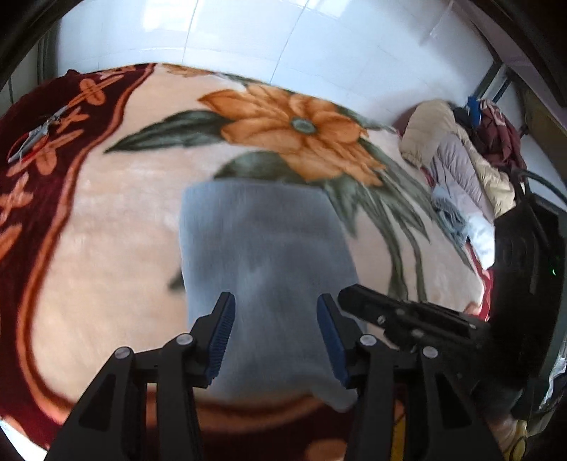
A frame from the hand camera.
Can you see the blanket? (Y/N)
Y

